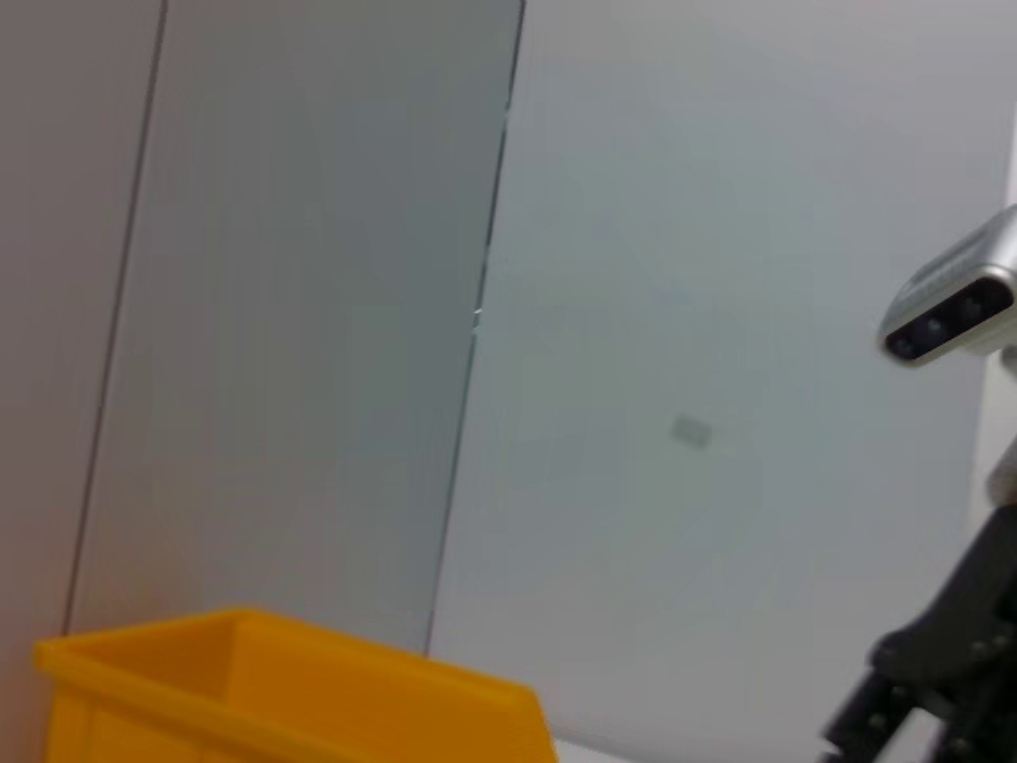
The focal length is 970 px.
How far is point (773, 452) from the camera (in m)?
0.746
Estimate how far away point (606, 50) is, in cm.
81.9
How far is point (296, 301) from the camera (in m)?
0.594
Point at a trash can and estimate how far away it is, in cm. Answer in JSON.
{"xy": [288, 700], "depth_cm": 51.4}
